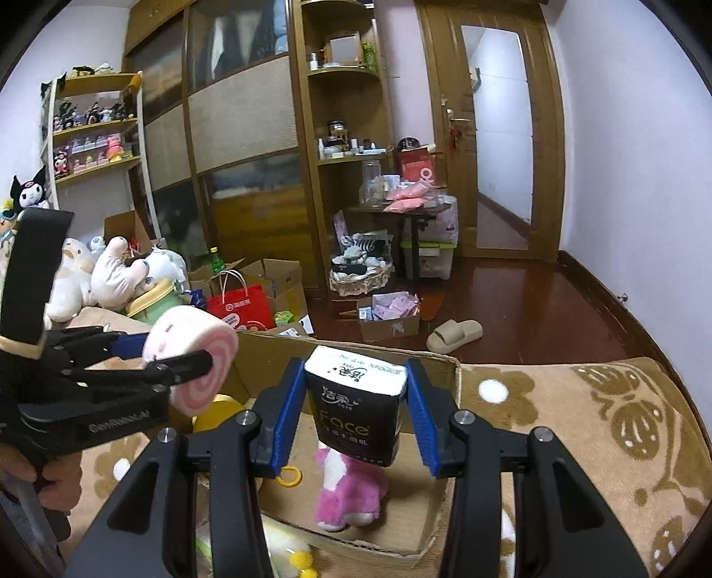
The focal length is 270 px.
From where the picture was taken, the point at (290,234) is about 1.4 metres away.
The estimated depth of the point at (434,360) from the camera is 0.2 metres.
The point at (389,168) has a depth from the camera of 1.3 metres.
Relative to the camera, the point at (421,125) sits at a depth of 1.4 metres.
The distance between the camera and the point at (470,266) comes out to 1.7 metres.
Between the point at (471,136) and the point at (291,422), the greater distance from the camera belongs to the point at (471,136).
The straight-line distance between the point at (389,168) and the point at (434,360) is 1.3 metres.
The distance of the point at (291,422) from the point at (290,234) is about 1.4 metres.
